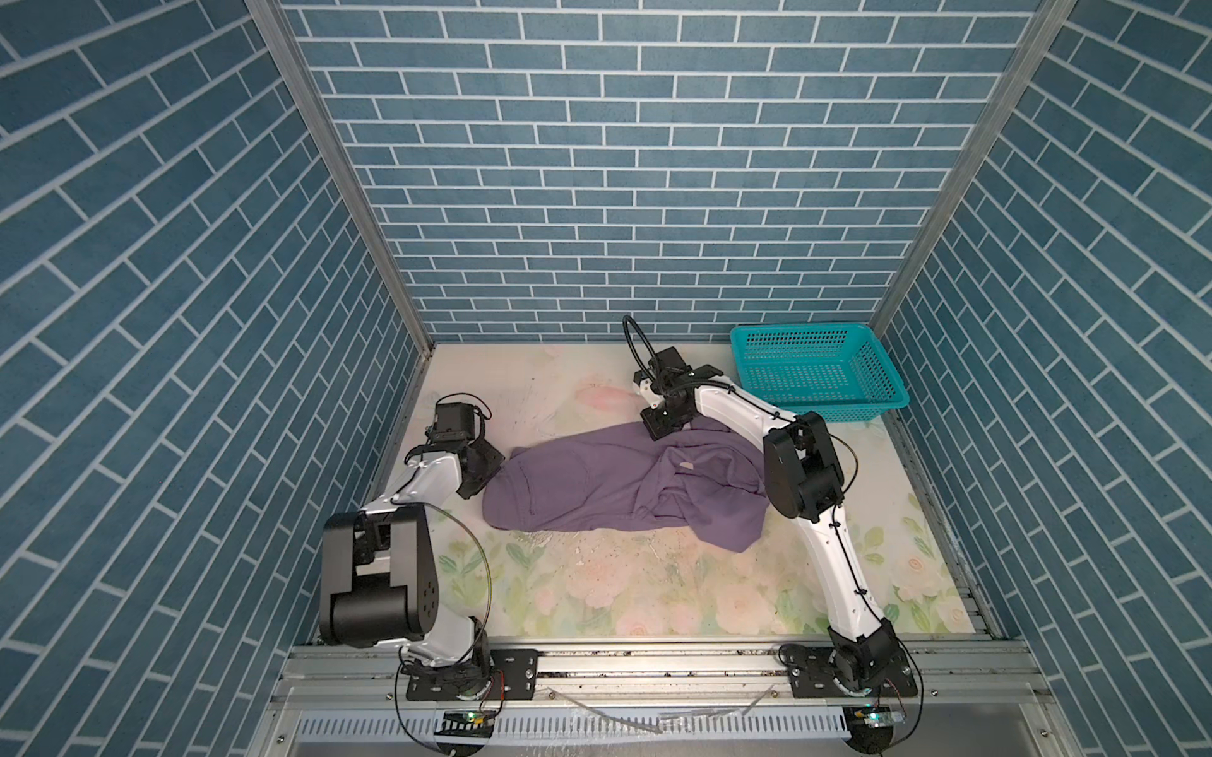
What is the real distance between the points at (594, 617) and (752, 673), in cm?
27.6
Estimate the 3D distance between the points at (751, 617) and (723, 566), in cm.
9.5
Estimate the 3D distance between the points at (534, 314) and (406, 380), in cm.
36.9
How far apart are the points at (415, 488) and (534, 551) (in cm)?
40.3
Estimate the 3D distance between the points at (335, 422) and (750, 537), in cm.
82.0
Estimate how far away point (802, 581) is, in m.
0.855
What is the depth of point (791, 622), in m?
0.809
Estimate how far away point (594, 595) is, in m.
0.835
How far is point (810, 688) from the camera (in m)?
0.739
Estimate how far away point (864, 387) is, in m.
1.125
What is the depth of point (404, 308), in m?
1.156
